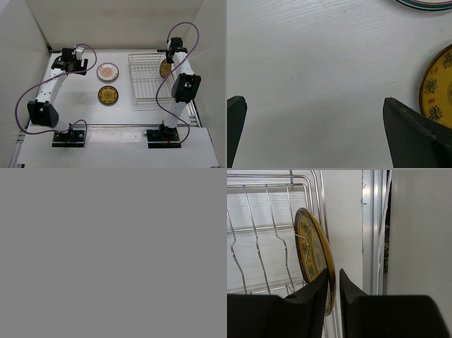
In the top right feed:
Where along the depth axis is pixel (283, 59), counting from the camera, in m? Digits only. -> 0.336
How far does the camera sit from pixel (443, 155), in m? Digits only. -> 0.078
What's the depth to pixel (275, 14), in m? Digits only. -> 0.325
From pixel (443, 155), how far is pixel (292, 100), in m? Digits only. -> 0.286
